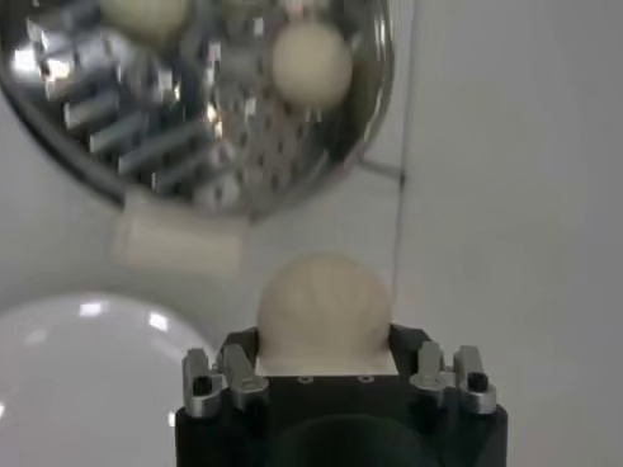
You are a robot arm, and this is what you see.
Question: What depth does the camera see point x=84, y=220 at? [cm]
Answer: 43.4 centimeters.

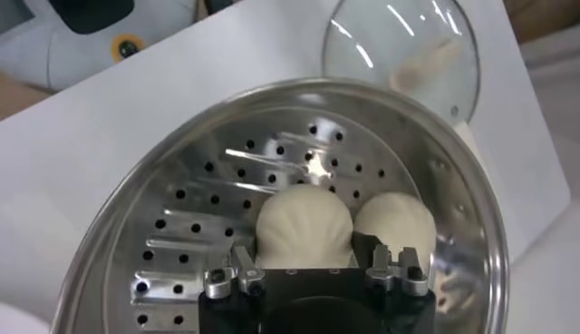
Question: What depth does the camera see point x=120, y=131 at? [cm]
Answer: 33.2 centimeters.

